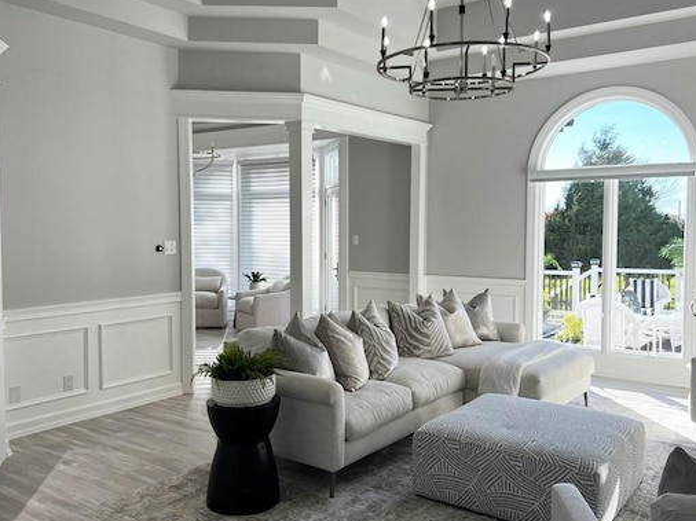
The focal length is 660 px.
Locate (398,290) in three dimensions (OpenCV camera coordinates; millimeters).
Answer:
(578, 349, 7647)

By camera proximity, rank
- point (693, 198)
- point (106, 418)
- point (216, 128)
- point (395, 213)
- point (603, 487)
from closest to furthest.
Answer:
point (603, 487)
point (106, 418)
point (693, 198)
point (395, 213)
point (216, 128)

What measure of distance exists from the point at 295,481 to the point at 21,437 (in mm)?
2037

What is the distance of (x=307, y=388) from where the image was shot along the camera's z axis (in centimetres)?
355

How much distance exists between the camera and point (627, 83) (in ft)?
20.1

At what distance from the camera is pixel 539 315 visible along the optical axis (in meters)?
6.80

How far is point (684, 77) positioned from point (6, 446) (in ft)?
19.8

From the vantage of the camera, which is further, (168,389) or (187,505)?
(168,389)

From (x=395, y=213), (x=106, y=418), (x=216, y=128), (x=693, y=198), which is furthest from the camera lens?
(x=216, y=128)

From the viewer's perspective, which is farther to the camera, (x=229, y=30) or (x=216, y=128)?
(x=216, y=128)

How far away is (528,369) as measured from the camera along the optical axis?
14.9 ft

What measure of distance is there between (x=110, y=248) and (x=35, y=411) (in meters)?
1.29

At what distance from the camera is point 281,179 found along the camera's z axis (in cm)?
992

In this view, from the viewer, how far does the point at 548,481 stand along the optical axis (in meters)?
3.08

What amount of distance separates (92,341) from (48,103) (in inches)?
68.8

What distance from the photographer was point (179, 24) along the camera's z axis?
5.17m

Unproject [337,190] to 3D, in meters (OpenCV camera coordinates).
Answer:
(-0.13, -0.89, 8.34)

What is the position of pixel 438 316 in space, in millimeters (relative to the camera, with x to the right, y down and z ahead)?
(684, 428, 5040)

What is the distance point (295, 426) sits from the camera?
3.62m

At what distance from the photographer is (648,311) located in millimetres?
6204

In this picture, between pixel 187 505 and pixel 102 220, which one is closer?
pixel 187 505

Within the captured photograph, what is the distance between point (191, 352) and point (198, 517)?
254 centimetres

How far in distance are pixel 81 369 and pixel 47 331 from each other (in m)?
0.42
